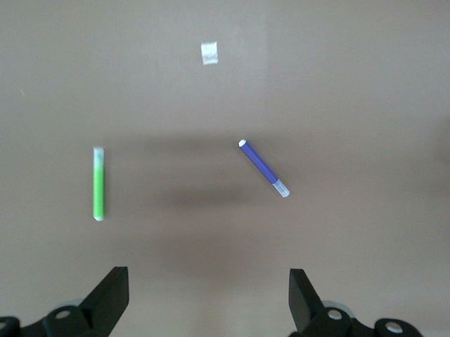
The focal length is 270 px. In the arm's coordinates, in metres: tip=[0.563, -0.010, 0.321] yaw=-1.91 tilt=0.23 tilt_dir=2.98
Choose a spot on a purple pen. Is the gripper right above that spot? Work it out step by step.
Purple pen: pixel (244, 145)
Spot straight below the gripper: (212, 149)
Offset right in the picture: about 0.054 m
Offset up in the picture: about 0.006 m
Picture right, in the arm's axes = (cos(yaw), sin(yaw)) = (cos(-1.91), sin(-1.91)) = (-0.333, -0.943)
Picture up, in the arm's axes = (-sin(yaw), cos(yaw)) = (0.943, -0.333)
Move = offset right * picture right + offset up * picture up = 0.054 * (-0.333, -0.943) + 0.006 * (0.943, -0.333) = (-0.012, -0.053) m
Goal = tip + move = (0.563, -0.010) + (-0.012, -0.053) = (0.551, -0.063) m
Distance to move = sqrt((-0.012)^2 + (-0.053)^2) = 0.054 m
Lined up (within 0.02 m)? 0.054 >= 0.02, so no
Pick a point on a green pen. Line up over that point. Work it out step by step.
Green pen: pixel (99, 152)
Spot straight below the gripper: (212, 149)
Offset right in the picture: about -0.194 m
Offset up in the picture: about -0.001 m
Picture right, in the arm's axes = (cos(yaw), sin(yaw)) = (cos(-1.91), sin(-1.91)) = (-0.333, -0.943)
Picture up, in the arm's axes = (-sin(yaw), cos(yaw)) = (0.943, -0.333)
Move = offset right * picture right + offset up * picture up = -0.194 * (-0.333, -0.943) + (-0.001) * (0.943, -0.333) = (0.064, 0.183) m
Goal = tip + move = (0.563, -0.010) + (0.064, 0.183) = (0.627, 0.173) m
Distance to move = sqrt(0.064^2 + 0.183^2) = 0.194 m
Lined up to begin with (within 0.02 m)? 0.194 >= 0.02, so no
